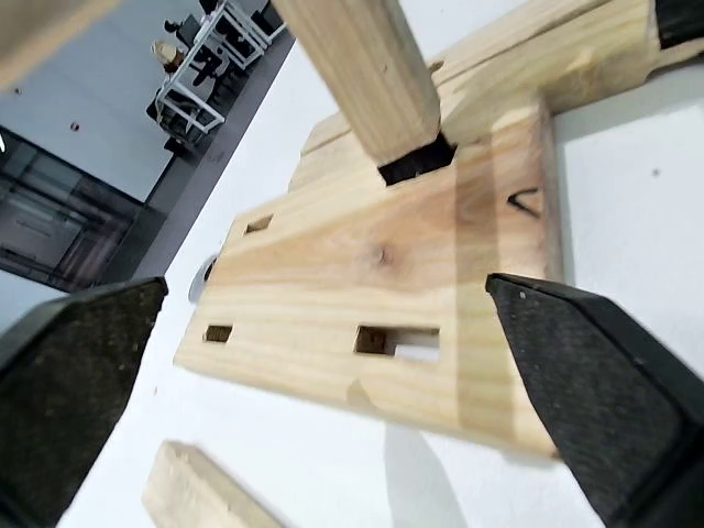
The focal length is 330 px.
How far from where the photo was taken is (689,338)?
3.85 inches

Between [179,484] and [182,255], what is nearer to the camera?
[179,484]

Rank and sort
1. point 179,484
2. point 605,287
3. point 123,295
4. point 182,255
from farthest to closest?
point 182,255
point 179,484
point 605,287
point 123,295

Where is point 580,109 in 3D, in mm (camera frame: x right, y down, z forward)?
(107, -77, 153)

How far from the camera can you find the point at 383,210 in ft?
0.578

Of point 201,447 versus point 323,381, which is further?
point 201,447

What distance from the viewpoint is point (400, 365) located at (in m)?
0.129

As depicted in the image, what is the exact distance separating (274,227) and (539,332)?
0.703 ft

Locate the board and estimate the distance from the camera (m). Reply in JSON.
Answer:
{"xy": [418, 286], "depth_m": 0.139}

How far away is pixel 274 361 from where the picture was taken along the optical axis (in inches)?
7.14

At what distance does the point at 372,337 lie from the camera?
0.153 metres

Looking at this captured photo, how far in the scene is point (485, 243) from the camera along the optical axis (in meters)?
0.127

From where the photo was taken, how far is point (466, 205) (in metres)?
0.140

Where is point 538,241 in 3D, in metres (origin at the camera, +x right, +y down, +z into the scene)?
(0.066, -0.012, 0.116)

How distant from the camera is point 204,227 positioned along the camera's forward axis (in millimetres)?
473

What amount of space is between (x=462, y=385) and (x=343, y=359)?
56mm

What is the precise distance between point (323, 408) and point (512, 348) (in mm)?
113

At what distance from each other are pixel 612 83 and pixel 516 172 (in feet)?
0.206
